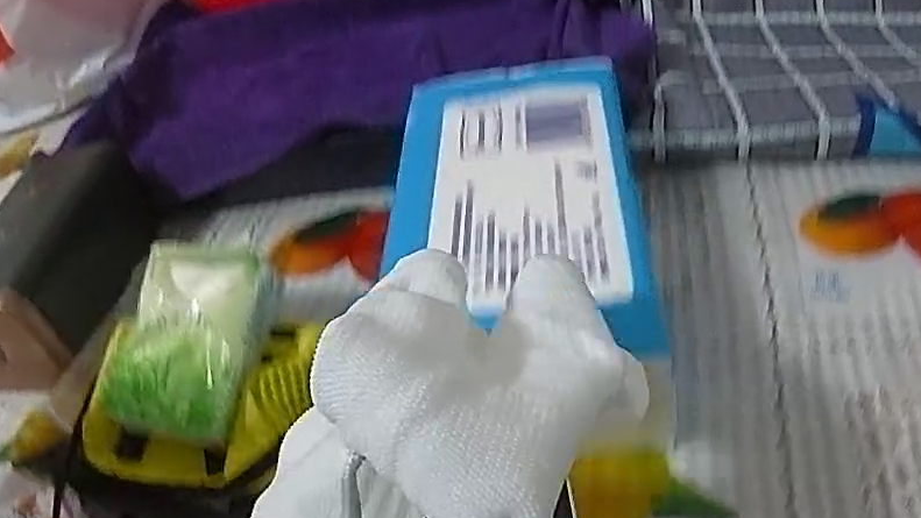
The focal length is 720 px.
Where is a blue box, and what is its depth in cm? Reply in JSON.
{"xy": [530, 197], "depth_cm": 24.2}
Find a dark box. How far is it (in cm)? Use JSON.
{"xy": [41, 254], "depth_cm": 28.5}
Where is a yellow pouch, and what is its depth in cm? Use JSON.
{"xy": [168, 453], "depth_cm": 25.1}
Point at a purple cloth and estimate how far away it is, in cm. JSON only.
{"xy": [344, 55], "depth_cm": 47.3}
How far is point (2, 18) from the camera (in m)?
0.433
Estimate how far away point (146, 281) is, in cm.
26.3
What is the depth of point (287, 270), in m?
0.333
